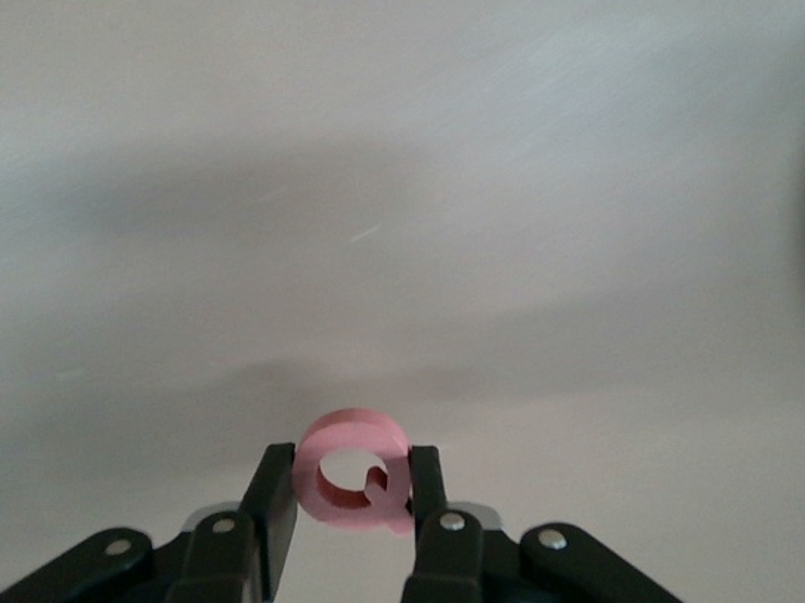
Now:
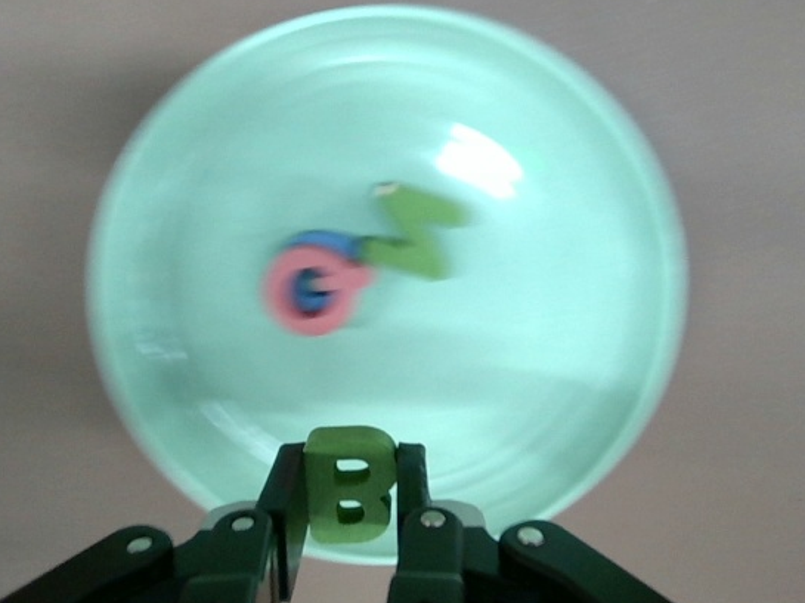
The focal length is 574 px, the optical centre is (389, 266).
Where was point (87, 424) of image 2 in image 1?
[794, 397]
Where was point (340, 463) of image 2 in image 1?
moved
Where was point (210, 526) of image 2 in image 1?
on the gripper
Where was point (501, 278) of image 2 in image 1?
out of view
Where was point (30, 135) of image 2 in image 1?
[728, 126]
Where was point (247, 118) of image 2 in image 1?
out of view
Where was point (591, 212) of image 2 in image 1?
out of view
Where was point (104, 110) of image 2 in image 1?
[797, 79]
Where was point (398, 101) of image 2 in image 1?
out of view
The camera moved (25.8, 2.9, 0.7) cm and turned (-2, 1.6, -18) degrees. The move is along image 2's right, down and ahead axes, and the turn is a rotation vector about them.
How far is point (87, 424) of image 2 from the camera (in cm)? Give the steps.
In image 1: (794, 397)
Lens distortion: small
Corrected for the turn = (794, 397) rotated by (2, -1.6, 18) degrees = (711, 487)
Disparity in x = 711 - 87 = 624 px
Pixels from centre = 711 - 389 = 322 px
Depth = (focal length × move right - pixels from centre × move ahead) / disparity = (574 × 25.8 - 322 × 0.7) / 624 = (14809.2 - 225.4) / 624 = 14583.8 / 624 = 23.4 cm
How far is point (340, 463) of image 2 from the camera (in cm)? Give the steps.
In image 1: it moved, so can't triangulate
Estimated depth ≈ 15.0 cm
